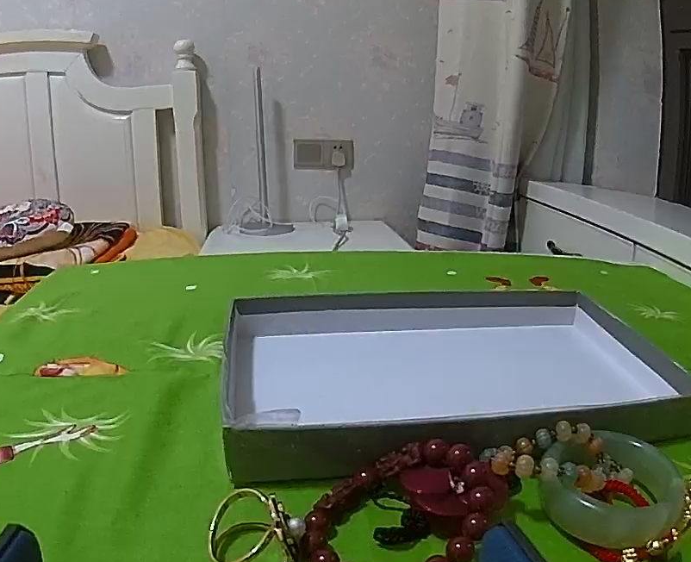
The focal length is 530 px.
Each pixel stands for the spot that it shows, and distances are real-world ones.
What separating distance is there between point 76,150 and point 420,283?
1269 mm

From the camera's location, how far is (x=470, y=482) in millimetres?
205

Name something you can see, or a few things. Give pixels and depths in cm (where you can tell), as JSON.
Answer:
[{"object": "shallow grey tray", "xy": [462, 427], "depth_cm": 24.0}, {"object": "pastel bead string", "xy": [539, 455]}, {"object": "pale jade bangle", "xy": [613, 490]}]

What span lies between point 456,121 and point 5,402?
1.196 m

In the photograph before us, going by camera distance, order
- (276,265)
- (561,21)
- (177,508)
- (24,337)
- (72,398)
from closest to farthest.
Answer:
(177,508), (72,398), (24,337), (276,265), (561,21)

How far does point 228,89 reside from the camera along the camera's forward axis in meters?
1.447

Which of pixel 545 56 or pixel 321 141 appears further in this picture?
pixel 321 141

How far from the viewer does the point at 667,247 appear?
0.658 m

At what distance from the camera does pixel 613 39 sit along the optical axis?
104.6 cm

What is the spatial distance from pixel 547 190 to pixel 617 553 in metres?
0.925

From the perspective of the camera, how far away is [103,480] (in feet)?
0.750

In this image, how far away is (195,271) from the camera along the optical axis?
566 mm

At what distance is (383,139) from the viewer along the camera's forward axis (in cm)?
155.6

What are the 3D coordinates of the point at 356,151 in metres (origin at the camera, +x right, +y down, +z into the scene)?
(0.039, -0.386, 1.555)

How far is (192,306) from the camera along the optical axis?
461 millimetres

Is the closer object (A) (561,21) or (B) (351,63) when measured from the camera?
(A) (561,21)

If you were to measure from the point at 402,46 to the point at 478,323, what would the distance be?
1287 millimetres

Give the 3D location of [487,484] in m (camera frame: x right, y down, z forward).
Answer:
(0.062, 0.082, 0.207)
